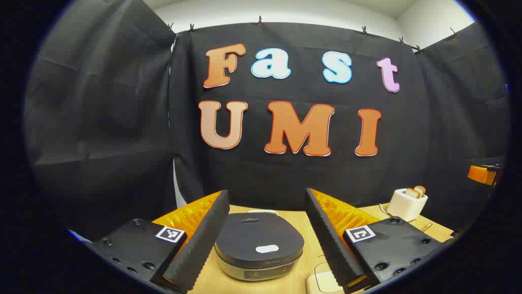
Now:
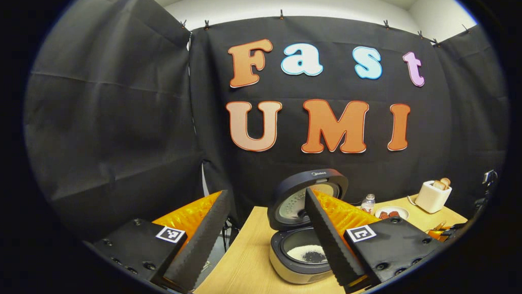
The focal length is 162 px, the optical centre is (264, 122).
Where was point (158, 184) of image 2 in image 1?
[129, 170]
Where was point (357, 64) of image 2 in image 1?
[326, 68]
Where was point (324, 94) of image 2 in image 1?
[290, 96]
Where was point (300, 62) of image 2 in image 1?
[269, 66]
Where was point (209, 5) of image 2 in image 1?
[196, 10]
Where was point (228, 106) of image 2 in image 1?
[200, 104]
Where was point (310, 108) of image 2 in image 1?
[274, 109]
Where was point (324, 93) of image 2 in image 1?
[290, 96]
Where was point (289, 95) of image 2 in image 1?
[256, 96]
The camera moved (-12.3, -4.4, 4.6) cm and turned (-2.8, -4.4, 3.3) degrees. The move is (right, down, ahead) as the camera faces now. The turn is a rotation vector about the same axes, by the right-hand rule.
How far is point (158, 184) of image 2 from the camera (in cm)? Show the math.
Same point in image 1: (129, 170)
Lens distortion: too large to triangulate
Depth ~ 58.8 cm
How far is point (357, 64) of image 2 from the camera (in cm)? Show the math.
Same point in image 1: (326, 68)
Lens distortion: too large to triangulate
Depth ~ 77.0 cm
